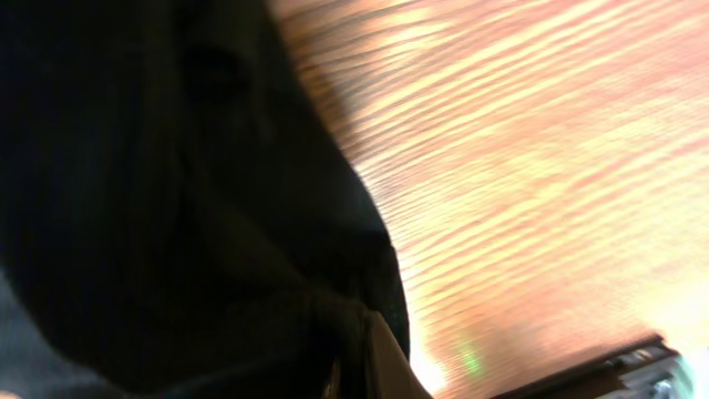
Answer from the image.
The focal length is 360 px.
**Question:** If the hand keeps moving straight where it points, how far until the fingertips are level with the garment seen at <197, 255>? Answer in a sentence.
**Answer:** In the gripper's forward direction, the gap from the tips to the garment seen at <197, 255> measures 5.7 centimeters.

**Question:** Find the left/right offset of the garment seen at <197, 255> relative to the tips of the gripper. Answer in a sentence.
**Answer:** The sideways correction needed to align the end effector with the garment seen at <197, 255> is 6.6 centimeters to the left.

